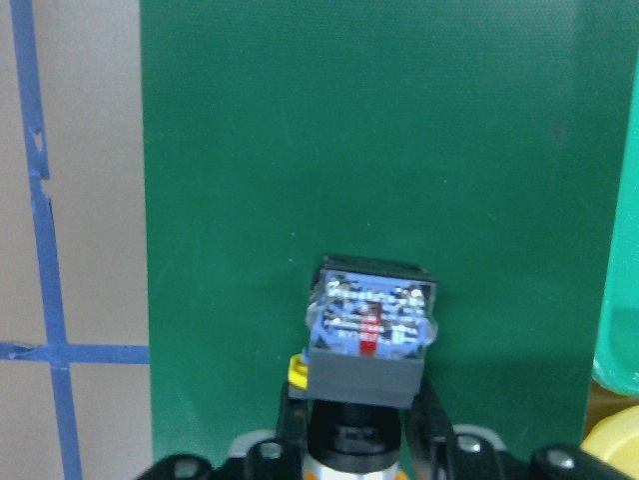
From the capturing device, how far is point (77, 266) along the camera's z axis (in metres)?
0.227

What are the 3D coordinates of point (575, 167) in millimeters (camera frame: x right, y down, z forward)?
(79, -23, 145)

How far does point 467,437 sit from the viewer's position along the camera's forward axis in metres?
0.115

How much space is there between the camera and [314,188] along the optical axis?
0.482ft

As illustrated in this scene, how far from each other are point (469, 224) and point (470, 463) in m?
0.072

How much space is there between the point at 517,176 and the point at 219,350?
112 mm

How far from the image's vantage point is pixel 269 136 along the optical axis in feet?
0.473

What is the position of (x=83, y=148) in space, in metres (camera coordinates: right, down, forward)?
(-0.111, -0.043, 0.217)

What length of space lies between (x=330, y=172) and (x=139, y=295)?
134 mm

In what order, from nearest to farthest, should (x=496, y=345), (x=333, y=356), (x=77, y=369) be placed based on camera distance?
1. (x=333, y=356)
2. (x=496, y=345)
3. (x=77, y=369)

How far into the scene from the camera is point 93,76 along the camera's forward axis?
0.692 feet

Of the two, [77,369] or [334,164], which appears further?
[77,369]

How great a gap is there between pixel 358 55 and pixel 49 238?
6.92 inches

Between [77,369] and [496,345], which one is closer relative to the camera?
[496,345]

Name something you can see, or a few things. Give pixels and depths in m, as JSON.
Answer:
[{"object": "conveyor belt", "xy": [399, 150], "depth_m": 0.145}, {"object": "yellow button", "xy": [299, 372], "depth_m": 0.139}]

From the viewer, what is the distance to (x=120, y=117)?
214 mm

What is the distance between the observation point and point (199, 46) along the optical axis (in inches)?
5.49

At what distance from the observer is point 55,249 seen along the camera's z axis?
0.742 feet
